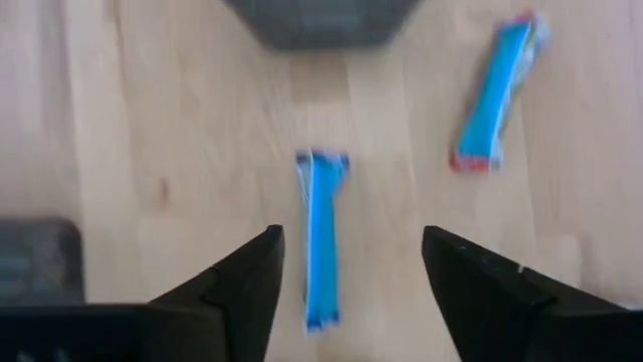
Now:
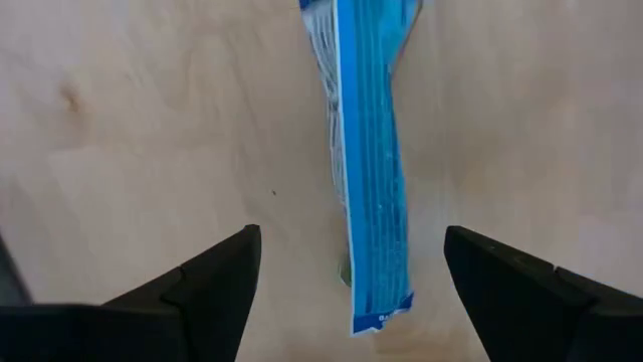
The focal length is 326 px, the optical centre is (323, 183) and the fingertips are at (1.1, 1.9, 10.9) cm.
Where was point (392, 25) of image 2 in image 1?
[335, 176]
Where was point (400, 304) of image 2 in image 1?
[332, 315]
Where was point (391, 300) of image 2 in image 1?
[328, 311]
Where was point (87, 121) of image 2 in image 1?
[171, 205]
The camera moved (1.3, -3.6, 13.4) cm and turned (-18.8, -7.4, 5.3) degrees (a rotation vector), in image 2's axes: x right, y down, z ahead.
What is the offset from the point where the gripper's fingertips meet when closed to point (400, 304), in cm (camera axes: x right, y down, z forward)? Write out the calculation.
Match in image 1: (332, 315)
Lens distortion: small
With the camera's turn undone = (332, 315) rotated by (18.8, 7.4, -5.3) degrees = (379, 199)
Parallax in y = 199 − 304 = -105 px
Pixels from centre = 199 − 183 = 16 px
Depth = (focal length × move down − pixels from centre × move ahead) ÷ parallax = (326 × (-3.6) − 16 × 13.4) ÷ (-105) = (-1173.6 − 214.4) ÷ (-105) = -1388 ÷ (-105) = 13.2 cm
Right of the camera = (x − centre x) × depth ÷ focal length = (400 − 323) × 13.2 ÷ 326 = 3.1 cm
Down from the camera = (y − centre y) × depth ÷ focal length = (304 − 183) × 13.2 ÷ 326 = 4.9 cm
From the fingertips = (right, down, depth) − fingertips = (3.1, 4.9, 13.2) − (1.1, 1.9, 10.9) = (2.0, 3.0, 2.3) cm
Between the fingers? no
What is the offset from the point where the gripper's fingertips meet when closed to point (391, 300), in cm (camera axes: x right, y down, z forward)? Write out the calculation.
Match in image 1: (328, 311)
Lens distortion: small
With the camera's turn undone = (328, 311) rotated by (18.8, 7.4, -5.3) degrees = (375, 196)
Parallax in y = 196 − 300 = -104 px
Pixels from centre = 196 − 183 = 13 px
Depth = (focal length × move down − pixels from centre × move ahead) ÷ parallax = (326 × (-3.6) − 13 × 13.4) ÷ (-104) = (-1173.6 − 174.2) ÷ (-104) = -1347.8 ÷ (-104) = 13.0 cm
Right of the camera = (x − centre x) × depth ÷ focal length = (391 − 323) × 13.0 ÷ 326 = 2.7 cm
Down from the camera = (y − centre y) × depth ÷ focal length = (300 − 183) × 13.0 ÷ 326 = 4.7 cm
From the fingertips = (right, down, depth) − fingertips = (2.7, 4.7, 13.0) − (1.1, 1.9, 10.9) = (1.6, 2.8, 2.1) cm
Between the fingers? no
